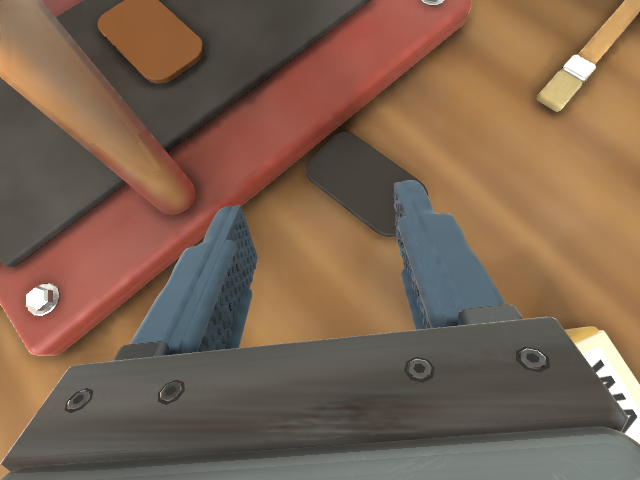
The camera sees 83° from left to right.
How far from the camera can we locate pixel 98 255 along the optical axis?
182 mm

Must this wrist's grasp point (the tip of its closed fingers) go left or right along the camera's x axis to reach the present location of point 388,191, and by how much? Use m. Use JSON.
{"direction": "right", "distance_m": 0.038}

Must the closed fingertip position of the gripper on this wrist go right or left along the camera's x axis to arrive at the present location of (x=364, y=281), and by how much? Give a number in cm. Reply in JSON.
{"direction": "right", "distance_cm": 2.3}

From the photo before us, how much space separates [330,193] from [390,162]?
0.040 m

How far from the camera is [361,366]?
0.061m

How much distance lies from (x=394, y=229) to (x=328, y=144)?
65 millimetres

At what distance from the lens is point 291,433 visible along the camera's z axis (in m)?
0.054

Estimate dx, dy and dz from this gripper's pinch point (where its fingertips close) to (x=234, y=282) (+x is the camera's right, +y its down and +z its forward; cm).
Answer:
(-3.1, 2.3, -2.6)

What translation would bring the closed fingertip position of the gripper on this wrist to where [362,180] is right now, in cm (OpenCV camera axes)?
(2.4, -2.7, 5.3)

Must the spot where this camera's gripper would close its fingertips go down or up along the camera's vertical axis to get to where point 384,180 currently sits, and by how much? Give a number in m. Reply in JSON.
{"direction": "up", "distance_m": 0.027}

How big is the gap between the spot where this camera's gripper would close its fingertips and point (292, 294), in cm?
5.5

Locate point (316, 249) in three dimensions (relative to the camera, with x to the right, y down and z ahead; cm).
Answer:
(-0.2, 0.5, 19.9)

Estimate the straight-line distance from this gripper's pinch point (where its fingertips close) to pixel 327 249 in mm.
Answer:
47

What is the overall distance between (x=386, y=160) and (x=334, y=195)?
3.8cm

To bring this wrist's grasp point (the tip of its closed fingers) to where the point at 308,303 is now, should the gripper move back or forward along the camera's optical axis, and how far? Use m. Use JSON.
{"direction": "forward", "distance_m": 0.036}

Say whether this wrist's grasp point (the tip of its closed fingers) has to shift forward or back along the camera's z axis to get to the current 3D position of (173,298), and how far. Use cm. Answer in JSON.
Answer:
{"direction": "back", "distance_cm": 5.2}

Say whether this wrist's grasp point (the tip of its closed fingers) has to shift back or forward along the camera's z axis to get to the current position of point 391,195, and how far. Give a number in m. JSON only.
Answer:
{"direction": "forward", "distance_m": 0.049}

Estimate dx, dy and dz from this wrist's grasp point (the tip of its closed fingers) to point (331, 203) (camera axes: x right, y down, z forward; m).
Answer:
(0.006, -0.014, 0.054)

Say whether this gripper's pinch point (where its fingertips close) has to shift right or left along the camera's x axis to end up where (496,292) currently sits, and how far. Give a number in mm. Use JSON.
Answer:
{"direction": "right", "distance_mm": 41}

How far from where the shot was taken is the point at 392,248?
0.197m
